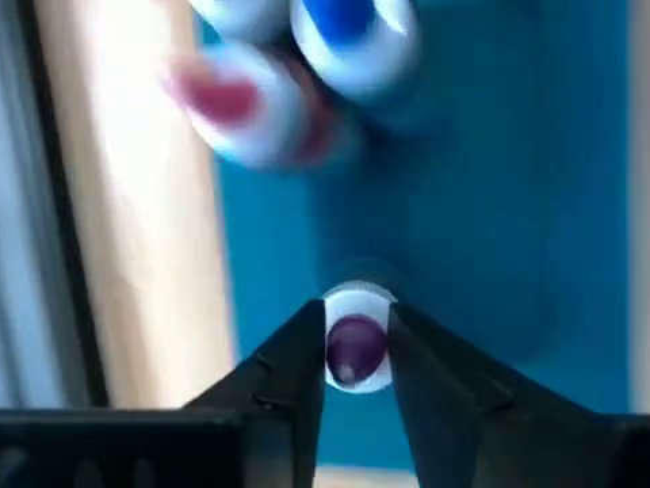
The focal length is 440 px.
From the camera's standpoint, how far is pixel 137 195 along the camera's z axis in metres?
0.239

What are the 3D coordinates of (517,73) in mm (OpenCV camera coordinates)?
(77, -68, 174)

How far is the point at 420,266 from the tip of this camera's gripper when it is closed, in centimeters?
9.3

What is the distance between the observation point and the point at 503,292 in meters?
0.187

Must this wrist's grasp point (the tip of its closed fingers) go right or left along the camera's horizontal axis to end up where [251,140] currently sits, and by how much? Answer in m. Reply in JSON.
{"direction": "left", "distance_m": 0.029}

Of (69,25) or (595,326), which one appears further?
(69,25)

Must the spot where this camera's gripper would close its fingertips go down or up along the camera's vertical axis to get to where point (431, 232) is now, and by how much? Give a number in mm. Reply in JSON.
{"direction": "up", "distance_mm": 25}

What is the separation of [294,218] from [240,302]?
5.4 cm

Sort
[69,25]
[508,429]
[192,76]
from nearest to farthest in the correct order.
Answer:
1. [508,429]
2. [192,76]
3. [69,25]

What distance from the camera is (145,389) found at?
25.4cm

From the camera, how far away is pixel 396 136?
192 millimetres

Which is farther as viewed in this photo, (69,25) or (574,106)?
(69,25)

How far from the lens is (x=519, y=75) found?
0.174 metres

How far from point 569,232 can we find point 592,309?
3.3 centimetres

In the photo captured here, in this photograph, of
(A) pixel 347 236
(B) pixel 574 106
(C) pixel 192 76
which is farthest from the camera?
(A) pixel 347 236

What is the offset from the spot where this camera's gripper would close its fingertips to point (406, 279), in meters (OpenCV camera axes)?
(0.027, -0.004, 0.089)

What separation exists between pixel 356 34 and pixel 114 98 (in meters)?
0.187

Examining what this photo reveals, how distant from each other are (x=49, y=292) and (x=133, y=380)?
69 mm

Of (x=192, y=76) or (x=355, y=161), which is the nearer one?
(x=192, y=76)

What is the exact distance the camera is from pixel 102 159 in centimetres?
24.3

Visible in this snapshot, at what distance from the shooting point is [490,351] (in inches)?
7.55

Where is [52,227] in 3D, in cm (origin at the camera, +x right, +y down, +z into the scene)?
(-15.0, -0.9, 24.0)

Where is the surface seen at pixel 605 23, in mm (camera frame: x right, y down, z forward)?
(105, -82, 162)

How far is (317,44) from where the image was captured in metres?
0.104

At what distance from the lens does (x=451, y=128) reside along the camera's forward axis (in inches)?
7.27

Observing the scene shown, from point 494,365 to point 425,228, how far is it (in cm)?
12.5
